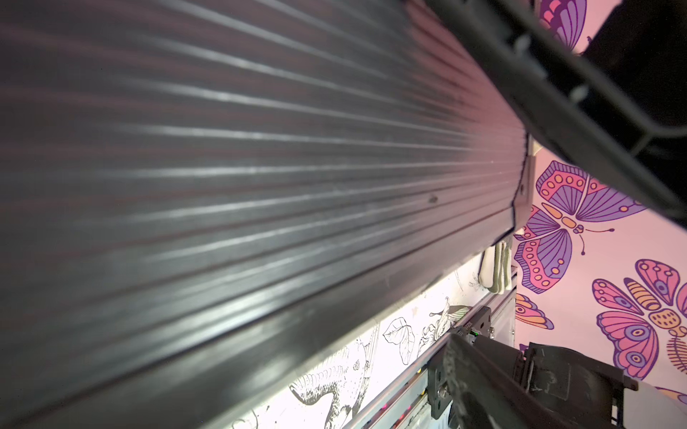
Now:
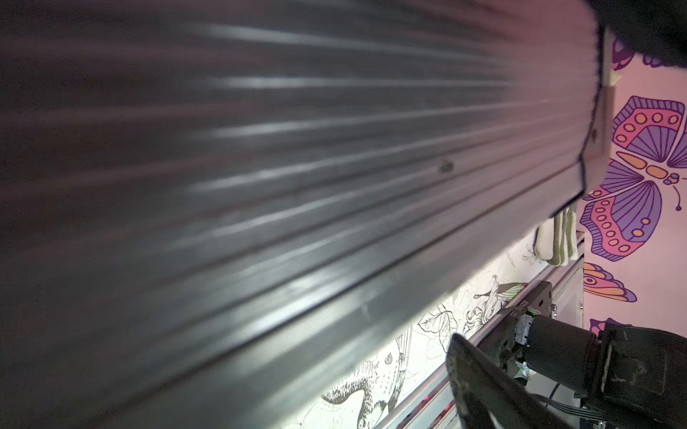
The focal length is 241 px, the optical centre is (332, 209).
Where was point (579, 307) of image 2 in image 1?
[511, 333]
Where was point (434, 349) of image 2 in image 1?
[395, 359]
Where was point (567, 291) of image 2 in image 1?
[502, 317]
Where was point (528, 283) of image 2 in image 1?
[473, 307]
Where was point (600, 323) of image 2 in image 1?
[527, 345]
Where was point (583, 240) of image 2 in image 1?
[516, 274]
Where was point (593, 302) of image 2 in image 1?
[522, 328]
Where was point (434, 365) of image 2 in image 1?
[394, 374]
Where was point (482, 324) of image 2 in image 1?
[435, 340]
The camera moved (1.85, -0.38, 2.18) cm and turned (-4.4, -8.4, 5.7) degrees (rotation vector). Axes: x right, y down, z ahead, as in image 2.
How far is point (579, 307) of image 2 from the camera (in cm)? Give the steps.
Same point in image 1: (511, 333)
Lens distortion: small, but non-square pixels can throw off triangulation
Depth ≈ 46.4 cm
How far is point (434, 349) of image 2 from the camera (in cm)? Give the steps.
Same point in image 1: (395, 359)
Lens distortion: small, but non-square pixels can throw off triangulation
Depth ≈ 21.7 cm
